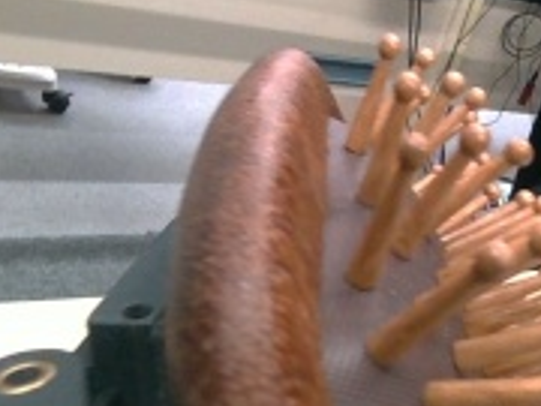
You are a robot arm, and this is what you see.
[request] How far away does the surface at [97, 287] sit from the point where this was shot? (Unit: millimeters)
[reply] 1298 mm.
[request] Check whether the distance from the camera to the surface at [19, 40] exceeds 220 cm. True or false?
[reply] False.
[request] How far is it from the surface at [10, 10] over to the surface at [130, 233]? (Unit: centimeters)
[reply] 48.6 cm.
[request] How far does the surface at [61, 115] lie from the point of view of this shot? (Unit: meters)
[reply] 1.798 m.
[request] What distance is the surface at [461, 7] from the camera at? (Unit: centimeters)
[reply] 138.9 cm.
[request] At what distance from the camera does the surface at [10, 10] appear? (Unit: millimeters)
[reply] 1210 mm.
